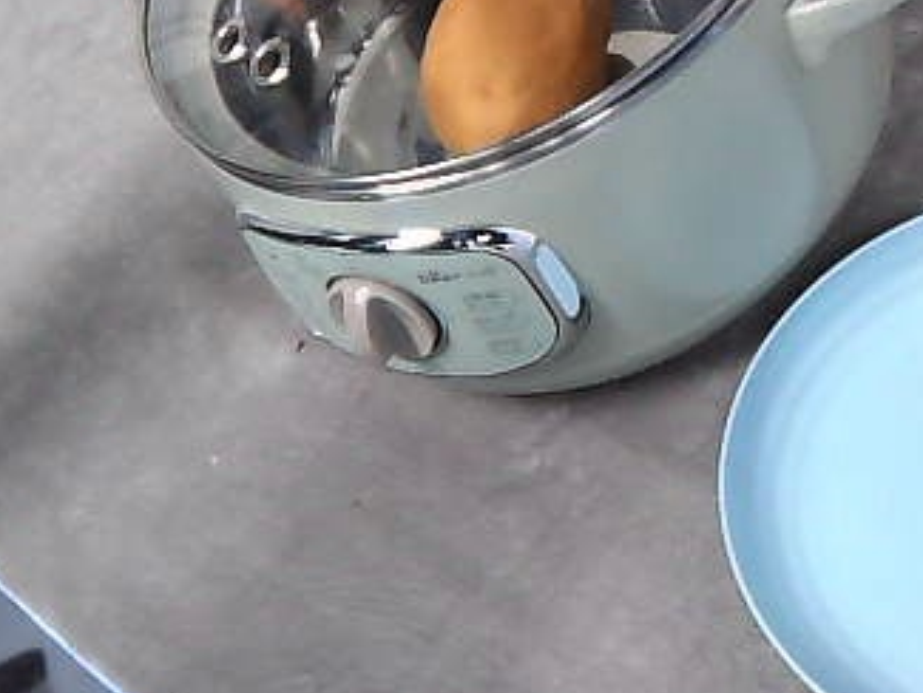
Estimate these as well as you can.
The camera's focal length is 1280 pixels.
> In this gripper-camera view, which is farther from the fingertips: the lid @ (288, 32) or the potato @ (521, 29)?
the lid
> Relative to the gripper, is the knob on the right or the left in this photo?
left
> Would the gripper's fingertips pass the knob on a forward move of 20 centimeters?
no
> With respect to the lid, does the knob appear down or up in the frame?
down
